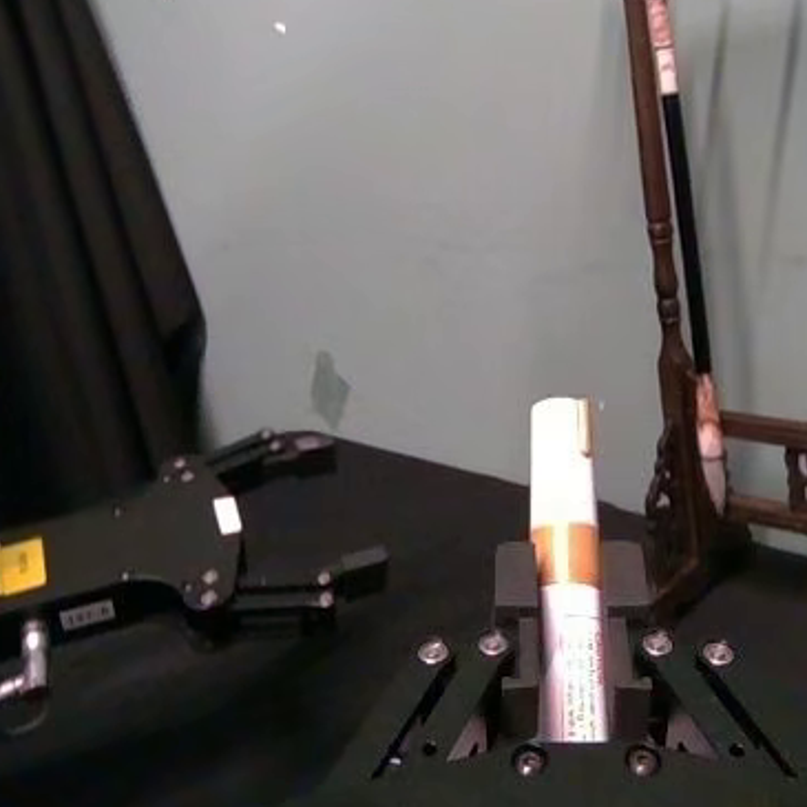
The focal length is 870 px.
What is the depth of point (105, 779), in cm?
40.5
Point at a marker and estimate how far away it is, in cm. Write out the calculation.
Pixel: (560, 522)
Opposite edges: (537, 572), (599, 569)
Size in pixels = sqrt((599 - 537)^2 + (572 - 569)^2) = 62 px
Physical size: about 1.1 cm
Depth = focal length * physical size / size in pixels = 870 * 1.1 / 62 = 15.4 cm
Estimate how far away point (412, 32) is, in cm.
62.1
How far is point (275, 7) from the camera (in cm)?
72.6
